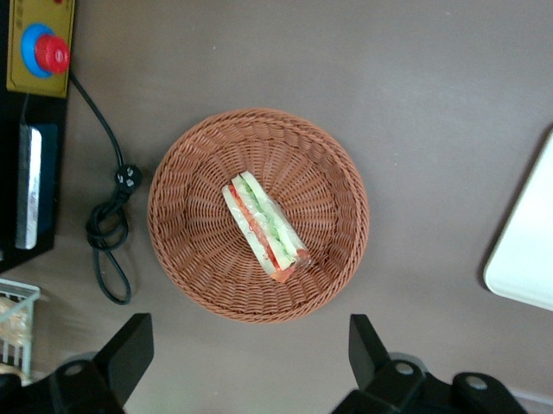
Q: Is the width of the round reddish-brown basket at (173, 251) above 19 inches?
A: no
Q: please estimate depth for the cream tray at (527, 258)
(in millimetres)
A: 486 millimetres
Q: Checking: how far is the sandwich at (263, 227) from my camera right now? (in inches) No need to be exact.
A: 16 inches
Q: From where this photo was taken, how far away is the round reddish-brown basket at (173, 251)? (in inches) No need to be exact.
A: 19 inches
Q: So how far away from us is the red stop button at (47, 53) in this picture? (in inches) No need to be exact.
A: 15 inches
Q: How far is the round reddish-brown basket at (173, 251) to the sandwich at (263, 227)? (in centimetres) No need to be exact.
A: 15 centimetres
